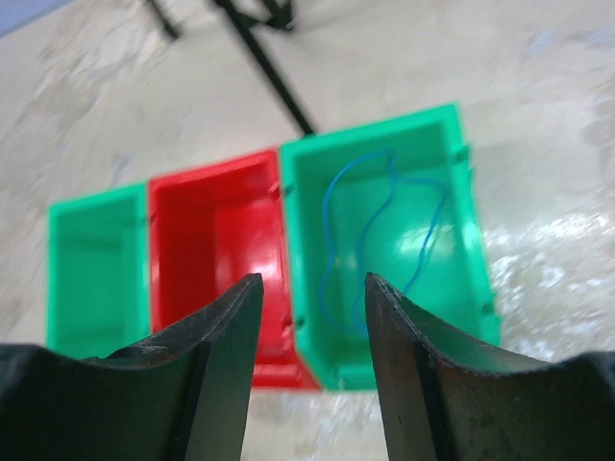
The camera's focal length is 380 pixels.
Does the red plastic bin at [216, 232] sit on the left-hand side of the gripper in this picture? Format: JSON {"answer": true}
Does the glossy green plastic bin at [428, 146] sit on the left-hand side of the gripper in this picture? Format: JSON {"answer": false}
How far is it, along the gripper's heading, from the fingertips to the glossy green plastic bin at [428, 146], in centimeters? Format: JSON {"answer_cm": 13.2}
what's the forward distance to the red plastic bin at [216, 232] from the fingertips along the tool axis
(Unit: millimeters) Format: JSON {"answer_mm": 155}
